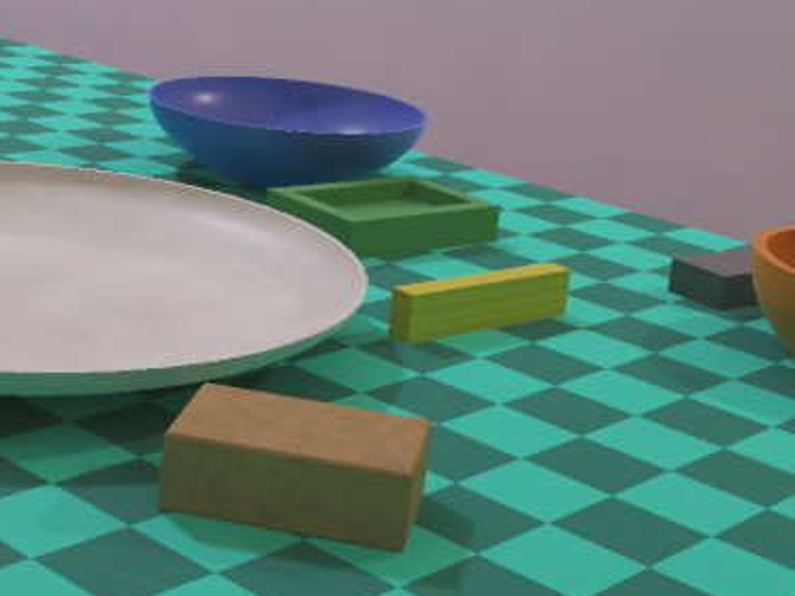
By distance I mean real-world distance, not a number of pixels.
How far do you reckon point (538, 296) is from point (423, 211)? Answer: 9cm
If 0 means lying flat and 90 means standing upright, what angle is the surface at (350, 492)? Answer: 90 deg
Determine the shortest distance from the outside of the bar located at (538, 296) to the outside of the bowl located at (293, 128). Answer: 14cm
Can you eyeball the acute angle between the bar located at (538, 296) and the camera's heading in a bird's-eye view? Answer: 45 deg
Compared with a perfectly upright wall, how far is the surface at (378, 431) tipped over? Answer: 90 deg
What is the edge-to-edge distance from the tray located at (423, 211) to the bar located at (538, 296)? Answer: 8cm
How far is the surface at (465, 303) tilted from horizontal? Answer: 90 deg
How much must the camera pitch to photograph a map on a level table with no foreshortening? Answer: 73 deg
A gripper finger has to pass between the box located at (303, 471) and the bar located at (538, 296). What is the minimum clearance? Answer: 12cm
